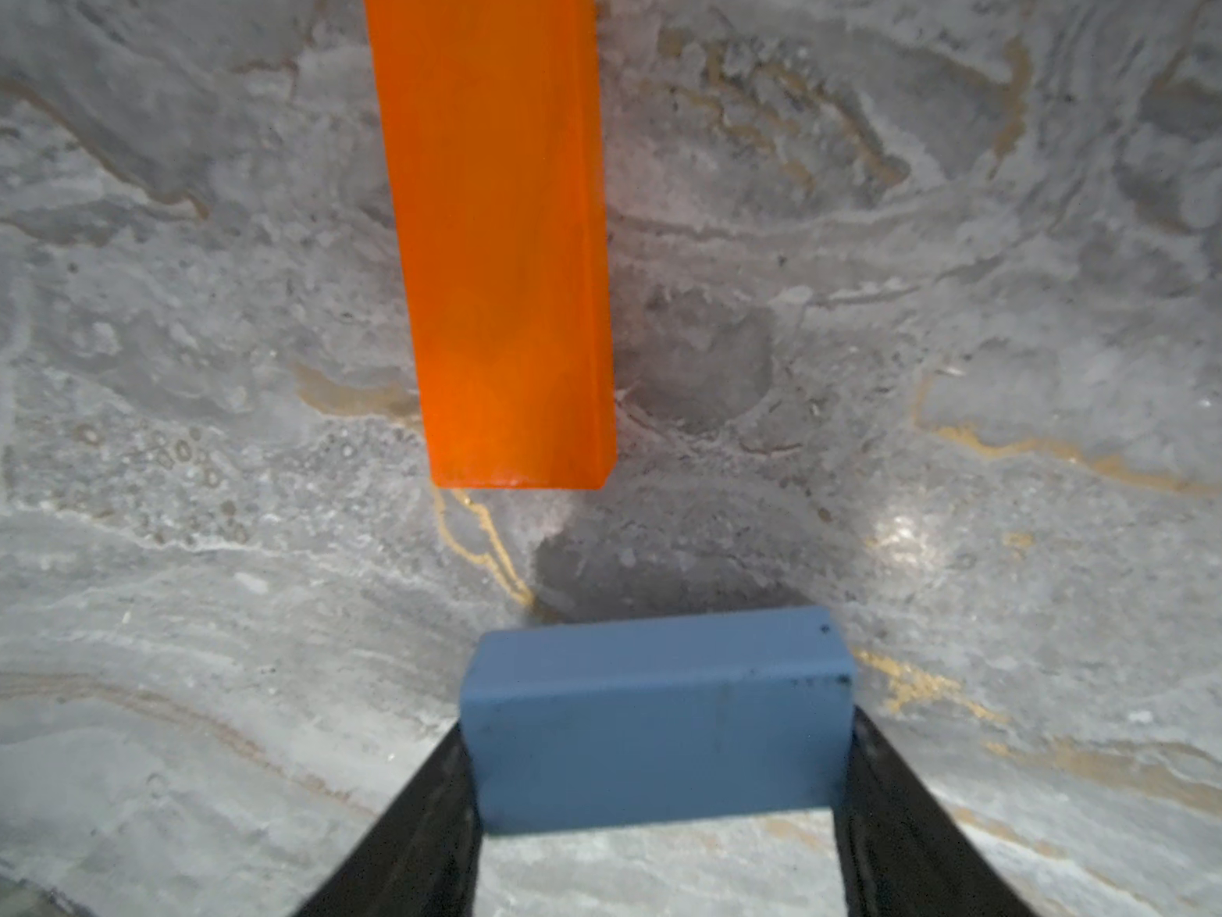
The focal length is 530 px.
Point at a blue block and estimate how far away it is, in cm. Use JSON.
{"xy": [657, 719], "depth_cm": 8.1}
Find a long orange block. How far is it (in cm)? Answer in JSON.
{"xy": [485, 49], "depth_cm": 7.0}
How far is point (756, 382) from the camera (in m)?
0.090
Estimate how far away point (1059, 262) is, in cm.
8.0
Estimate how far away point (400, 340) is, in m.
0.096
